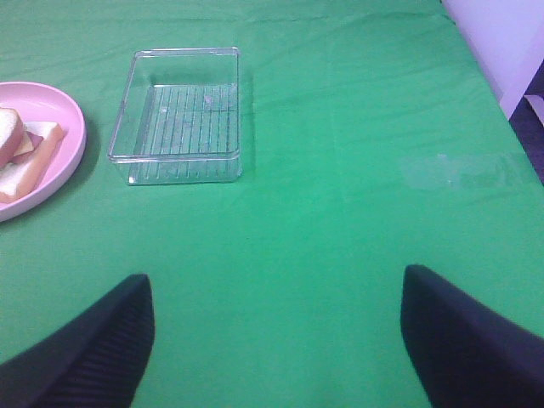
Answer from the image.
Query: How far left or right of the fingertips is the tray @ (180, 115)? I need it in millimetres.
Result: 106 left
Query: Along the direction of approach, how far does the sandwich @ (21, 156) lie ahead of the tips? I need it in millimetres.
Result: 332
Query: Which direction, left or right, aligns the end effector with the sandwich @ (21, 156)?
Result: left
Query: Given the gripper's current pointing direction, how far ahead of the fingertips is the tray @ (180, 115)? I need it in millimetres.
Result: 432
